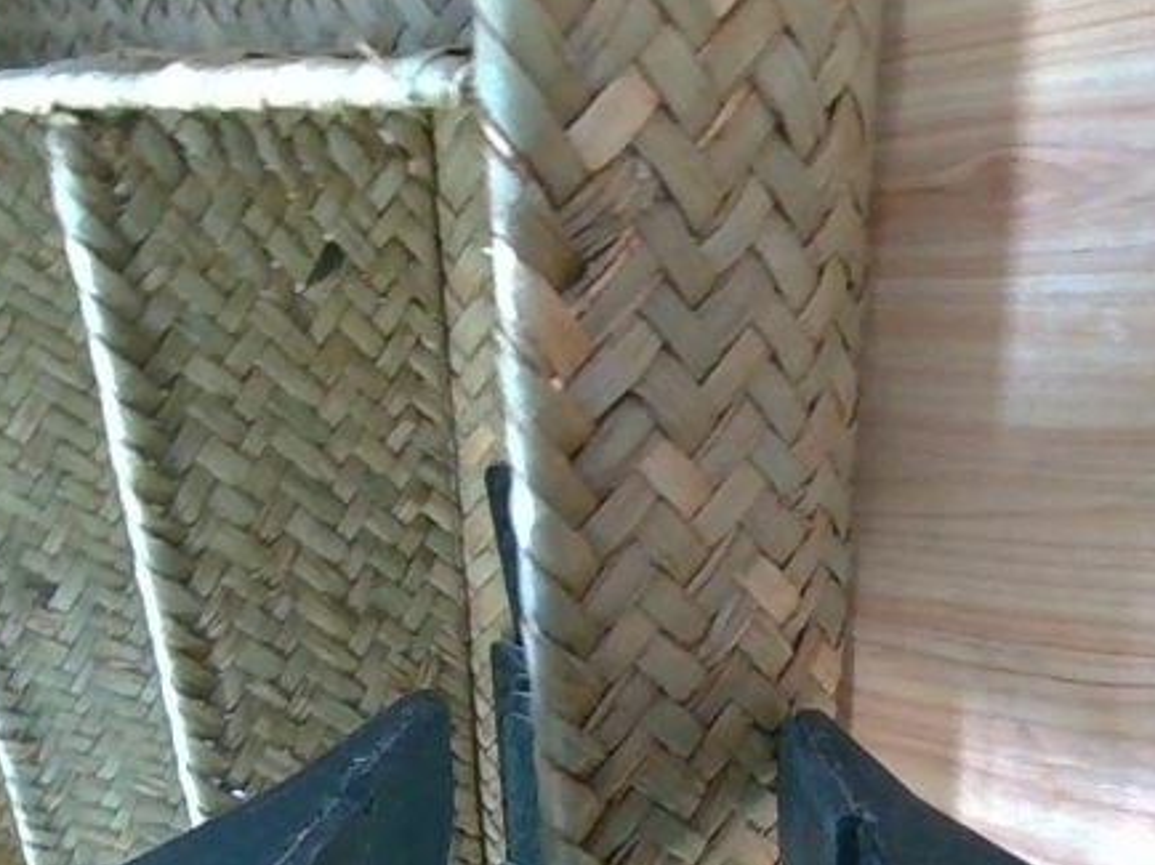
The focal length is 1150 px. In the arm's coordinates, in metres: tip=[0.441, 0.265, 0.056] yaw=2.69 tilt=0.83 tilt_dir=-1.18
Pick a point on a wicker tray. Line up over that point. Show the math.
Wicker tray: at (685, 349)
Spot straight below the gripper: (768, 632)
Offset right in the image ≈ 0.017 m, after correcting for the viewing angle (in raw pixels, the point is left of the landing spot)
Offset up in the image ≈ 0.050 m
Image right, in the arm's axes = (cos(yaw), sin(yaw)) = (cos(2.69), sin(2.69)) = (-0.900, 0.436)
Image up, in the arm's axes = (-sin(yaw), cos(yaw)) = (-0.436, -0.900)
Move = offset right · image right + offset up · image up = 0.017 · (-0.900, 0.436) + 0.050 · (-0.436, -0.900) = (-0.037, -0.038) m
Target = tip + move = (0.441, 0.265) + (-0.037, -0.038) = (0.404, 0.227) m
Distance to move = √((-0.037)² + (-0.038)²) = 0.053 m
Lined up to begin with (within 0.02 m)? 0.053 ≥ 0.02, so no
